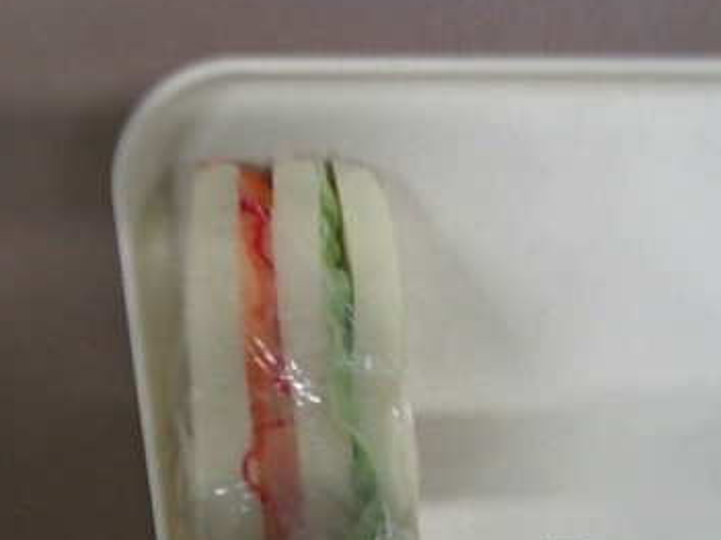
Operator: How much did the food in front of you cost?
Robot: Can't tell from the photo.
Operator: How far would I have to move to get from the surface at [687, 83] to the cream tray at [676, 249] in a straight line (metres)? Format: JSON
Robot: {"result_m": 0.044}
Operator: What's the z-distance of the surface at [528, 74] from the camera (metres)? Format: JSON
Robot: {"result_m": 0.205}
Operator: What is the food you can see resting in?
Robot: A pale cream tray.
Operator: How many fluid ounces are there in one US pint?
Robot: There are 16 US fluid ounces in one US pint.
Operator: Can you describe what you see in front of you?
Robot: I see a pale cream tray with a rounded corner and a raised rim, on a brownish-grey surface. At its left side is a sandwich in clear wrap, with pale layers separated by an orange-red filling and a green filling. The rest of the tray in view is empty.
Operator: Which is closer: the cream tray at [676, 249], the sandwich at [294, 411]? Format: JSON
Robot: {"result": "sandwich"}
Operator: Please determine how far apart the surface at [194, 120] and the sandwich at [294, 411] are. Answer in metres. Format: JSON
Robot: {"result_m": 0.087}
